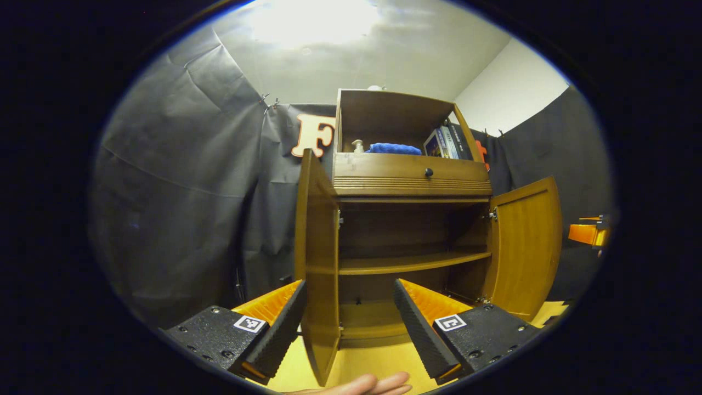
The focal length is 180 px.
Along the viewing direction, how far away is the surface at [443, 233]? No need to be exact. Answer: 71 centimeters
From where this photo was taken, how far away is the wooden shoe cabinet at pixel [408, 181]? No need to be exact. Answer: 45 centimeters
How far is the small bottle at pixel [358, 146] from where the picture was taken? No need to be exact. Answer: 72 centimeters
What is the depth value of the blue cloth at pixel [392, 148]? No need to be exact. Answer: 52 centimeters
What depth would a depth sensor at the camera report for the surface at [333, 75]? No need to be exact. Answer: 168 centimeters
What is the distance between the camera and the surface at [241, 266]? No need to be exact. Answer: 53 centimeters
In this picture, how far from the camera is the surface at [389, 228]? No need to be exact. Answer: 72 centimeters
